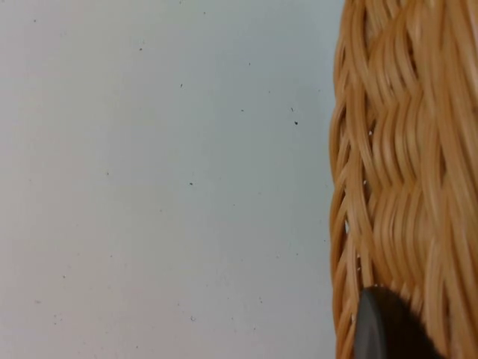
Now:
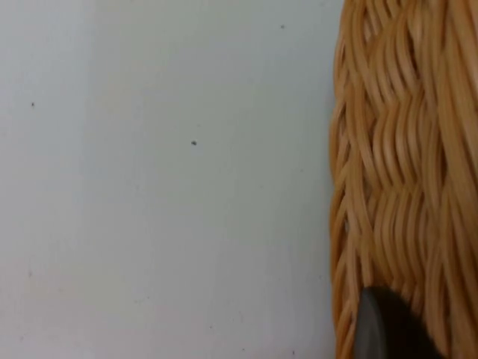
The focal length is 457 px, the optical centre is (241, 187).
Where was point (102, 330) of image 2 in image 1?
[147, 282]
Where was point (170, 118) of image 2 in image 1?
[176, 169]
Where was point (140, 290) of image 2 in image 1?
[165, 262]
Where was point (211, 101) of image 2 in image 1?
[199, 157]
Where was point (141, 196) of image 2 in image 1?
[162, 212]
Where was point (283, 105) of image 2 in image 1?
[245, 153]
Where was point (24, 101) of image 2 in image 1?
[101, 170]
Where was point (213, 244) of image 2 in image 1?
[205, 236]
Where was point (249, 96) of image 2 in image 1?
[222, 151]
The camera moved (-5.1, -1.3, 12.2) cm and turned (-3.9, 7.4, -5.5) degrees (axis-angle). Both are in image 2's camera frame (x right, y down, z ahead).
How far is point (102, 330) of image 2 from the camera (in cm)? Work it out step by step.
In image 1: (147, 282)
Lens distortion: small
Without the rotation = (147, 282) rotated by (3.9, -7.4, 5.5) degrees = (77, 240)
Shift in y = 240 - 330 = -90 px
Pixels from centre = 240 - 187 = 53 px
Depth = (focal length * move down - pixels from centre * move ahead) / shift = (457 * (-1.3) - 53 * 12.2) / (-90) = (-594.1 - 646.6) / (-90) = -1240.7 / (-90) = 13.8 cm
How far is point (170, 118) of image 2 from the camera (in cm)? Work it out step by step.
In image 1: (176, 169)
Lens distortion: small
Without the rotation = (176, 169) rotated by (3.9, -7.4, 5.5) degrees = (117, 128)
Shift in x = 117 - 170 = -53 px
Pixels from centre = 117 - 241 = -124 px
Depth = (focal length * move right - pixels from centre * move ahead) / shift = (457 * (-5.1) - (-124) * 12.2) / (-53) = (-2330.7 - (-1512.8)) / (-53) = -817.9 / (-53) = 15.4 cm
